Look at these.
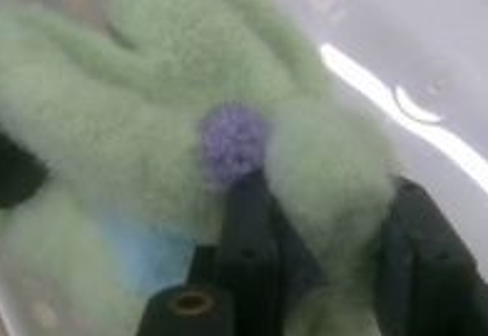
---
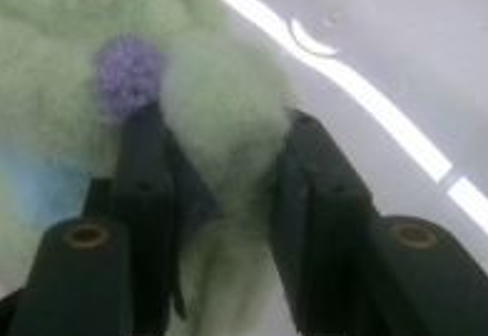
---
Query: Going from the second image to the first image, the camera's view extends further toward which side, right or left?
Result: left
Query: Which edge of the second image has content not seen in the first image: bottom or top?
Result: bottom
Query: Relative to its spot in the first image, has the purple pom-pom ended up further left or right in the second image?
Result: left
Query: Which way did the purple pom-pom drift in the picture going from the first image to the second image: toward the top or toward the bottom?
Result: toward the top
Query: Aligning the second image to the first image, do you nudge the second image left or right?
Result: right
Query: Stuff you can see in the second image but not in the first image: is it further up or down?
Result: down
